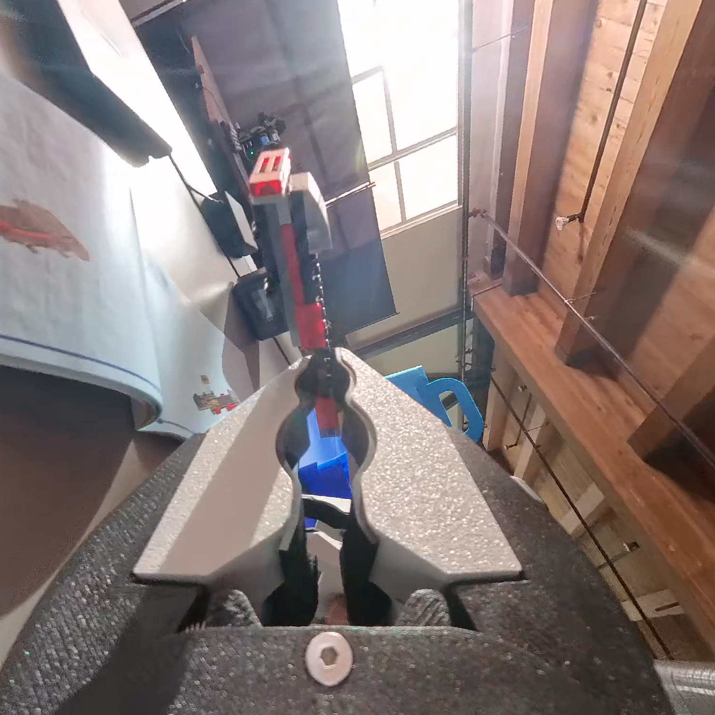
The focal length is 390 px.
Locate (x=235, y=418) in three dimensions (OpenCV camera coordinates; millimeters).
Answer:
(-32, 17, 96)

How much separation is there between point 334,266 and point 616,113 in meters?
2.724

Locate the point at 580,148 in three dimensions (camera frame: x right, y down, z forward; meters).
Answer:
(1.902, -1.777, 3.789)

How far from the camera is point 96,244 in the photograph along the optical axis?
14.7cm

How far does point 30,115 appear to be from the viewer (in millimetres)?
150

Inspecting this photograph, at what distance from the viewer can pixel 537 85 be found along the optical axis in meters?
3.571

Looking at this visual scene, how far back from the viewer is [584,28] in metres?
3.329

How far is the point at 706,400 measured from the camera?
2956mm

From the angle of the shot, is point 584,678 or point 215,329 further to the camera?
point 215,329

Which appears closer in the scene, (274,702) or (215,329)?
(274,702)

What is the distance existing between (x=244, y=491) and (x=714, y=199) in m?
3.664

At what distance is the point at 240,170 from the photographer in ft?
6.500

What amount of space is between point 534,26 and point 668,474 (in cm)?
388.7

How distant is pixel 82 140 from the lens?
0.551 feet

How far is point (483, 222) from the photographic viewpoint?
16.728 feet

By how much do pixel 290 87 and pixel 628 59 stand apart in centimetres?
239.1

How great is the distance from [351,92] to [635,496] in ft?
14.217

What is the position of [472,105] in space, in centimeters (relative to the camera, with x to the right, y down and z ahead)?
(103.7, -234.6, 406.9)

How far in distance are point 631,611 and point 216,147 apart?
6662 millimetres

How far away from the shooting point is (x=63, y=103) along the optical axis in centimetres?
22.1
